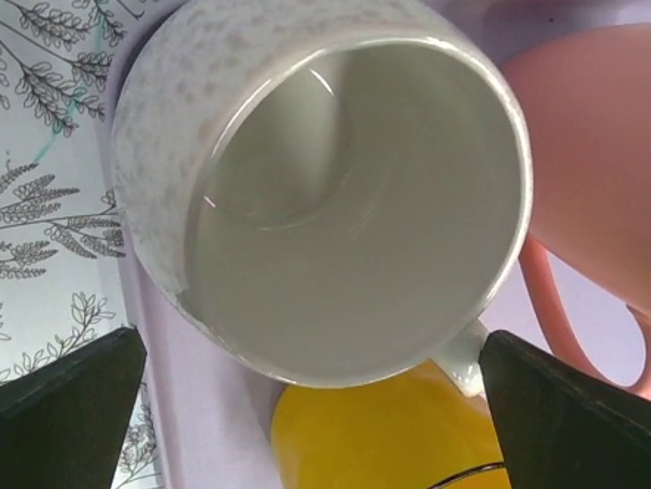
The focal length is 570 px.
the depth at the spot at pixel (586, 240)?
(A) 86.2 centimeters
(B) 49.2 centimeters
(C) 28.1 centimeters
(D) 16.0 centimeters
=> (D)
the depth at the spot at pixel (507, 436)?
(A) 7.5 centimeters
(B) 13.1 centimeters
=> (B)
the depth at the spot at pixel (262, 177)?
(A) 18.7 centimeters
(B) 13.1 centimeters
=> (A)
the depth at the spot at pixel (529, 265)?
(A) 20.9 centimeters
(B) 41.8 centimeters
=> (A)
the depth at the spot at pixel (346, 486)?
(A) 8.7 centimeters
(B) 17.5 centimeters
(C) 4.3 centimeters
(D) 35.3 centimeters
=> (B)
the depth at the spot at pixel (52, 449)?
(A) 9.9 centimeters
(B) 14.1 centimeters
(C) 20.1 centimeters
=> (A)
